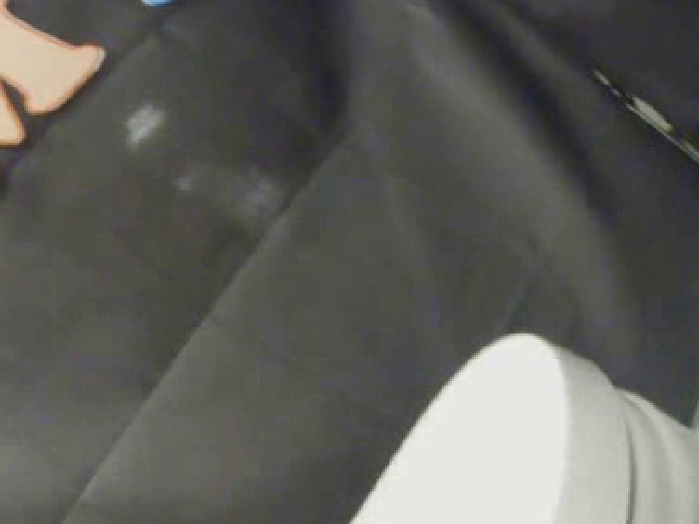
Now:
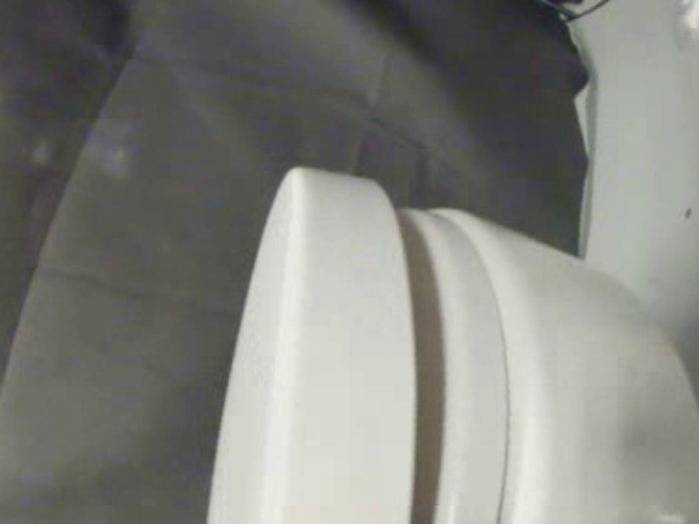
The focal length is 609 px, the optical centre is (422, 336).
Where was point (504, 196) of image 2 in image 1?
[641, 365]
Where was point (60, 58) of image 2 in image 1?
[283, 128]
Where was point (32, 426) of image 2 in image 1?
[153, 453]
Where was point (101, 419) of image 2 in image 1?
[220, 465]
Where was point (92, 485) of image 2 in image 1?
[188, 520]
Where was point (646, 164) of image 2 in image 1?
out of view
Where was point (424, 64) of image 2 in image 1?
[603, 219]
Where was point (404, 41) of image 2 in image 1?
[590, 194]
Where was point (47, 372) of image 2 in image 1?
[186, 410]
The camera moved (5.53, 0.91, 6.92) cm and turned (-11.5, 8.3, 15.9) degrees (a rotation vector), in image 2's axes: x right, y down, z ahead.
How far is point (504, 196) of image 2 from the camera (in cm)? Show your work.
Match in image 1: (641, 365)
Lens distortion: too large to triangulate
Depth ≈ 81.0 cm
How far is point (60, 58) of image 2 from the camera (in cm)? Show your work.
Match in image 1: (283, 128)
Lens distortion: too large to triangulate
Depth ≈ 58.2 cm
